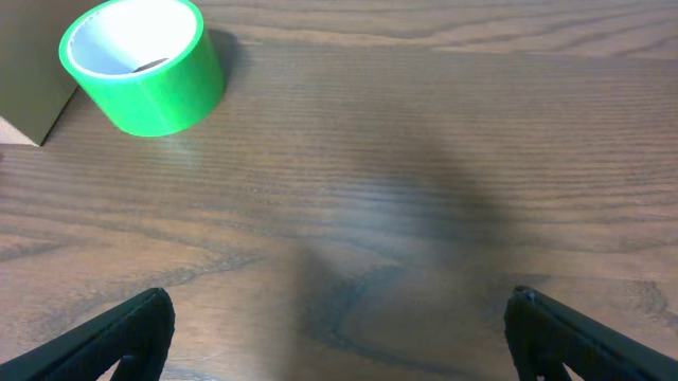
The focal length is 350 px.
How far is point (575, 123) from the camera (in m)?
0.237
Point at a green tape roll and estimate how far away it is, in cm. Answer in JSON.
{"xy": [138, 54], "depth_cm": 26.1}
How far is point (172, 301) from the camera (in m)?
0.182
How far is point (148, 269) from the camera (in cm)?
19.0
